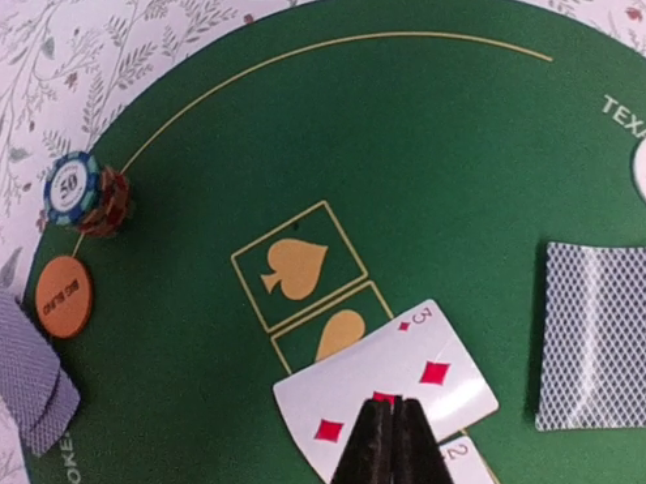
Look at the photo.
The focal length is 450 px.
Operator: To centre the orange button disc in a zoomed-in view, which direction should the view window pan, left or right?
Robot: left
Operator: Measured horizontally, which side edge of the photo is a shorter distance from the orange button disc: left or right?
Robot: left
